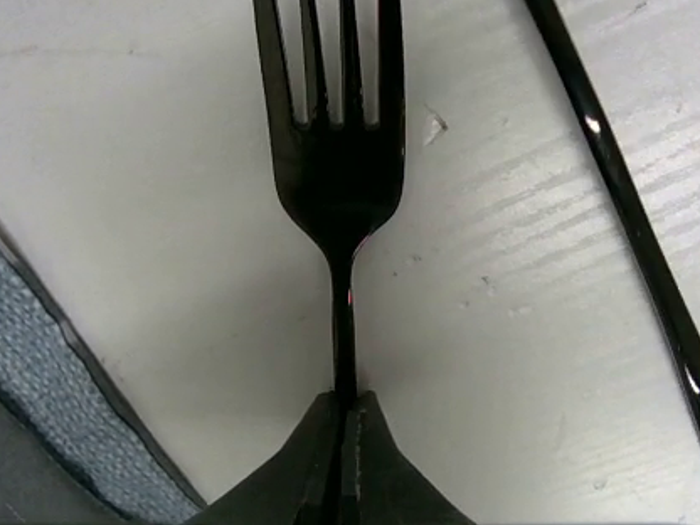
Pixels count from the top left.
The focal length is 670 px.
distance camera to the point at (448, 0):
119mm
the point at (685, 413) distance from the point at (448, 0):
112mm
line length the point at (142, 194) to the point at (403, 403):
75mm
measured depth of the point at (403, 403):
158mm
more remote of the point at (339, 69) and the point at (685, 413):
The point at (685, 413)
spatial distance the point at (170, 468) to the point at (339, 69):
107mm
